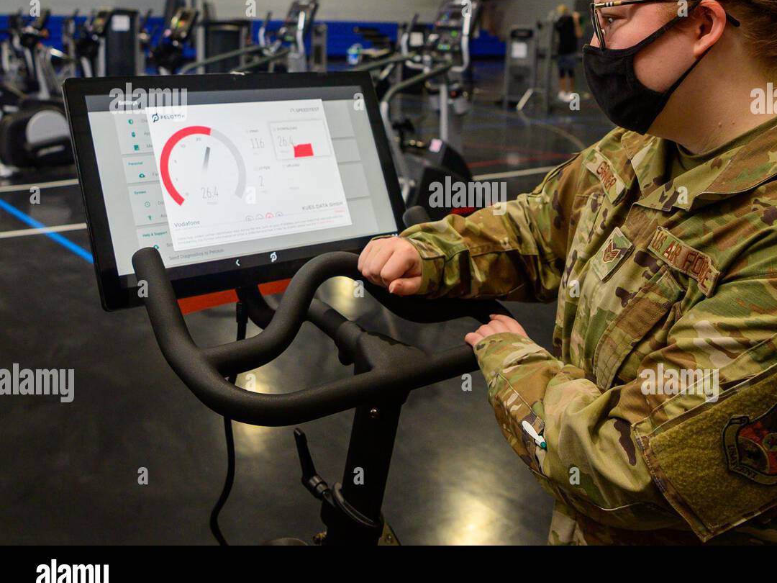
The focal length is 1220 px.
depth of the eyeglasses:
45.7 in
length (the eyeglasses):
5.6 in
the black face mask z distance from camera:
46.1 in
